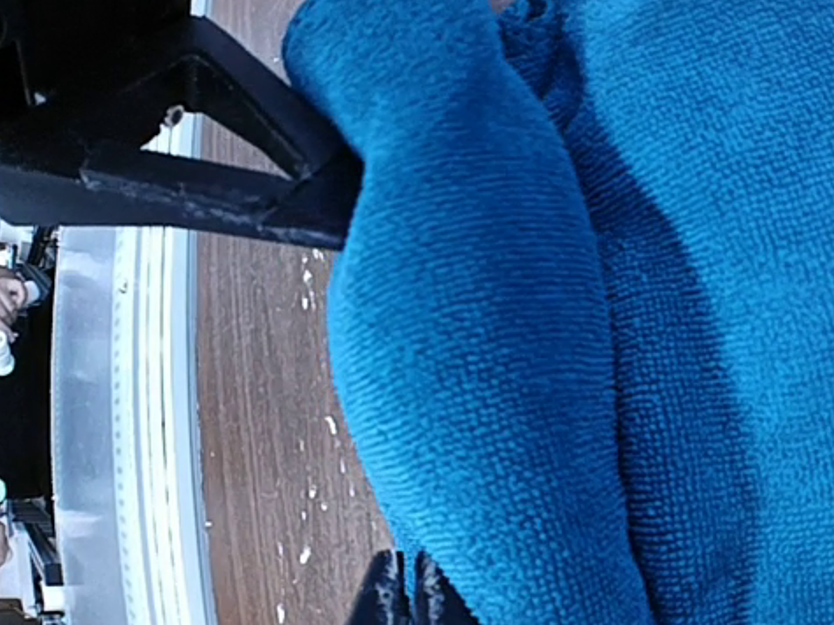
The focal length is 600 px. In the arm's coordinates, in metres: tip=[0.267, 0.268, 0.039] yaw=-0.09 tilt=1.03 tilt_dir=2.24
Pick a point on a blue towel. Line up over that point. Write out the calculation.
Blue towel: at (641, 313)
Where the gripper would land: (484, 556)
Error right in the picture ≈ 0.036 m
Error up in the picture ≈ 0.041 m
Picture right, in the arm's axes = (cos(yaw), sin(yaw)) = (cos(-0.09), sin(-0.09)) = (0.996, -0.090)
Picture up, in the arm's axes = (-sin(yaw), cos(yaw)) = (0.090, 0.996)
Move = error right * picture right + error up * picture up = 0.036 * (0.996, -0.090) + 0.041 * (0.090, 0.996) = (0.040, 0.038) m
New position = tip + move = (0.267, 0.268) + (0.040, 0.038) = (0.307, 0.306) m
Length of the move = sqrt(0.040^2 + 0.038^2) = 0.055 m
Lined up before moving (within 0.02 m)? 0.055 >= 0.02, so no
